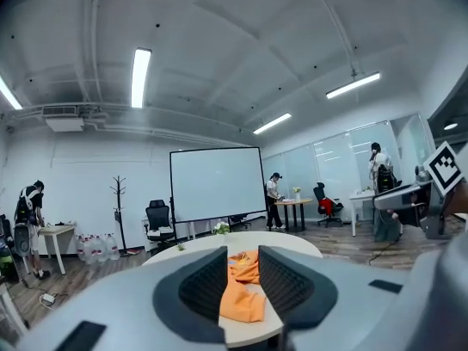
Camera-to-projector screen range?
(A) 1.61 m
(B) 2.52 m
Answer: (A)
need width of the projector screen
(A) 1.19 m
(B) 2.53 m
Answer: (A)
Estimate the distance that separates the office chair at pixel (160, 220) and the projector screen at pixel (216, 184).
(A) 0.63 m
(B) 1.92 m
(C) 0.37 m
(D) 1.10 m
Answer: (B)
